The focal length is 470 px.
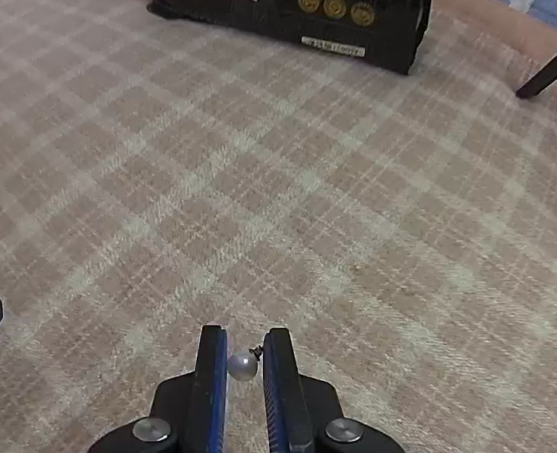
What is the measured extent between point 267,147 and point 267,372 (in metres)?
0.177

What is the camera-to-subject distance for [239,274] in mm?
217

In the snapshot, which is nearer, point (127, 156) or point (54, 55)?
point (127, 156)

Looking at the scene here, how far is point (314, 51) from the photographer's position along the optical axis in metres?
0.329

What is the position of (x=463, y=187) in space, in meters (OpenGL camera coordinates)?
(0.107, 0.022, -0.254)

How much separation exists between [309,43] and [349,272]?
187mm

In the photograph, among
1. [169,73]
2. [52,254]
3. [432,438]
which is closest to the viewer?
[432,438]

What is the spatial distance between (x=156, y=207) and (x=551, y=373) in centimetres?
21.7

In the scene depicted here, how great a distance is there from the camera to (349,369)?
7.55 inches

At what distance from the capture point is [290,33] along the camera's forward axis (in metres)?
0.323

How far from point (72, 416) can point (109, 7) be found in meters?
0.344

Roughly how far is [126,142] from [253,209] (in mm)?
92

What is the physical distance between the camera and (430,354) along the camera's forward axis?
0.196 meters

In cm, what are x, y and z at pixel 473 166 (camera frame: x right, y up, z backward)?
(11.8, 3.6, -26.5)

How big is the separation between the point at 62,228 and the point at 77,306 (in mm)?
49

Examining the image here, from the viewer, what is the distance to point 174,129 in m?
0.274

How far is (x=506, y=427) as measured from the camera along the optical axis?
174 millimetres

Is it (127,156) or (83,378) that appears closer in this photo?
(83,378)

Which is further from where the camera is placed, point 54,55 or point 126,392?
point 54,55

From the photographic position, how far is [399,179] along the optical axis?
256 mm

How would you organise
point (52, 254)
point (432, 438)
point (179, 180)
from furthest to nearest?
1. point (179, 180)
2. point (52, 254)
3. point (432, 438)

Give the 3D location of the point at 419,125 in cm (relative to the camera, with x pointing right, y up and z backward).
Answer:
(9.1, 6.3, -28.3)

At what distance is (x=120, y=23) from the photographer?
0.350m
